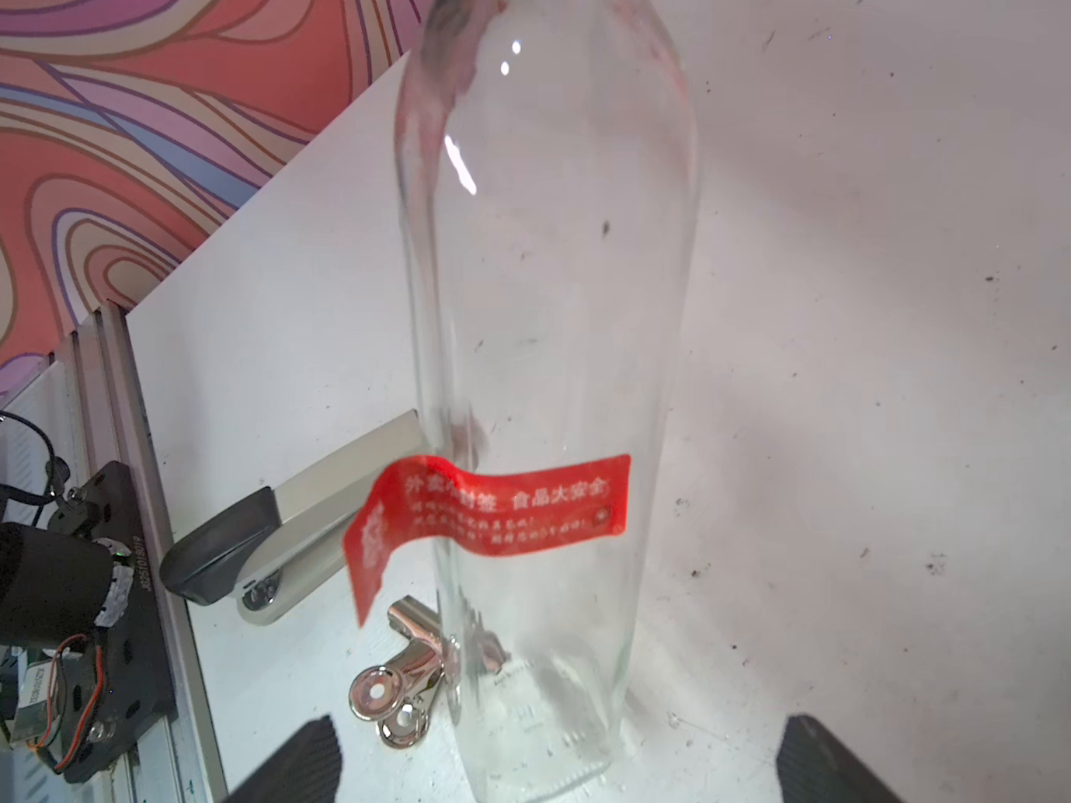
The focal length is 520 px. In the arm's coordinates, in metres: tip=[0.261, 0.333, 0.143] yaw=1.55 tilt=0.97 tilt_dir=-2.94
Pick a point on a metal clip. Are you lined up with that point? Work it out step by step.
Metal clip: at (394, 691)
Spot straight below the gripper: (668, 742)
Offset right in the image ≈ -0.113 m
Offset up in the image ≈ 0.018 m
Image right, in the arm's axes = (cos(yaw), sin(yaw)) = (cos(1.55), sin(1.55)) = (0.021, 1.000)
Image up, in the arm's axes = (-sin(yaw), cos(yaw)) = (-1.000, 0.021)
Move = offset right × image right + offset up × image up = -0.113 × (0.021, 1.000) + 0.018 × (-1.000, 0.021) = (-0.020, -0.113) m
Goal = tip + move = (0.261, 0.333) + (-0.020, -0.113) = (0.241, 0.220) m
Length of the move = √((-0.020)² + (-0.113)²) = 0.115 m
Lined up (within 0.02 m)? 0.115 ≥ 0.02, so no
